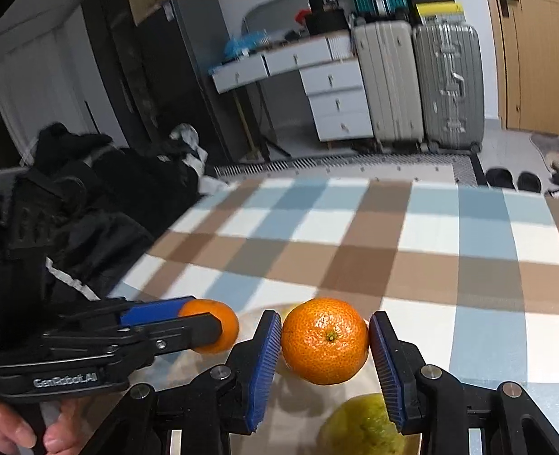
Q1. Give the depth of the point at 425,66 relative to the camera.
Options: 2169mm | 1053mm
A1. 1053mm

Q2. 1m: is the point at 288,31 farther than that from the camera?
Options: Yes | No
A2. Yes

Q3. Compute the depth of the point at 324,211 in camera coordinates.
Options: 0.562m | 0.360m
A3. 0.360m

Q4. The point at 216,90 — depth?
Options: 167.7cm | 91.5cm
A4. 167.7cm

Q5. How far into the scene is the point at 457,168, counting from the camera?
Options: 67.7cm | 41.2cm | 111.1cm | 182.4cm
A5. 111.1cm

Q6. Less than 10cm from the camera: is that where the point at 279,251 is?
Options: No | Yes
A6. No

